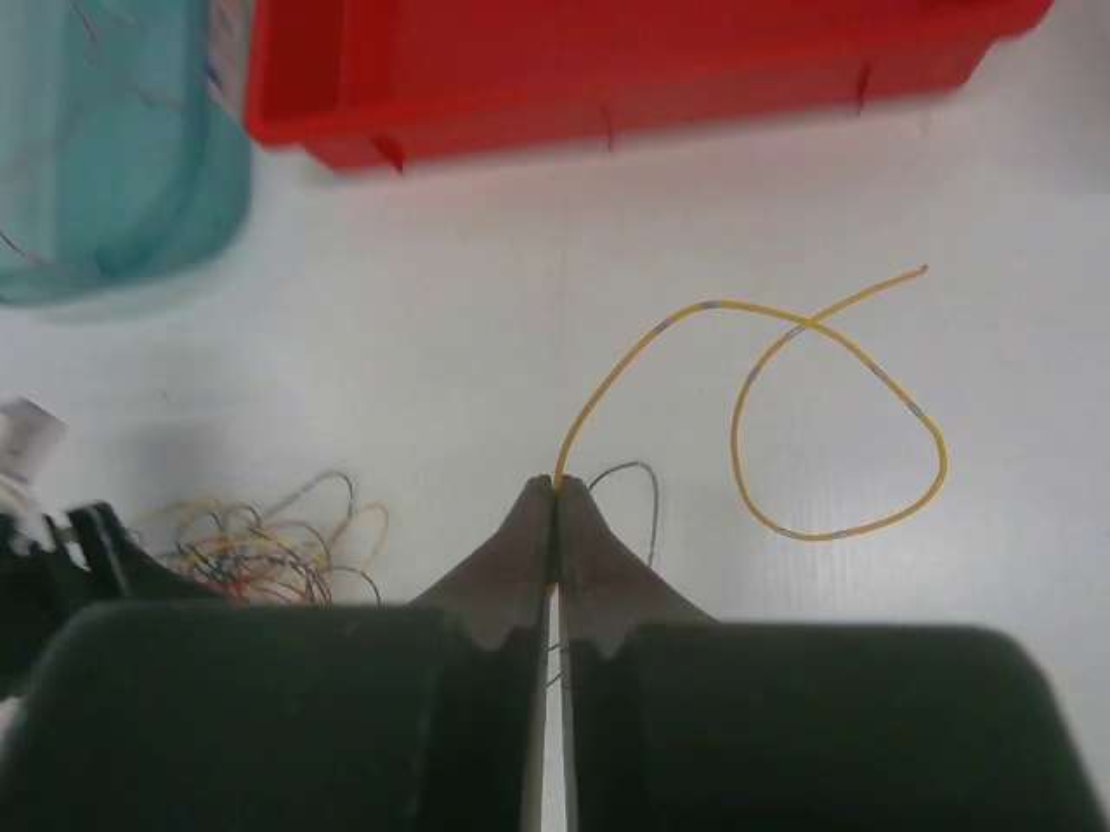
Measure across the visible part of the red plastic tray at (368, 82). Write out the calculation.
Physical size ≈ 41.8 cm
Opposite edges: (250, 84), (961, 84)
Size in pixels = 961 − 250 = 711 px
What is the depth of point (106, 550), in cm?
33.2
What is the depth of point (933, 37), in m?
0.326
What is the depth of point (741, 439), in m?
0.382
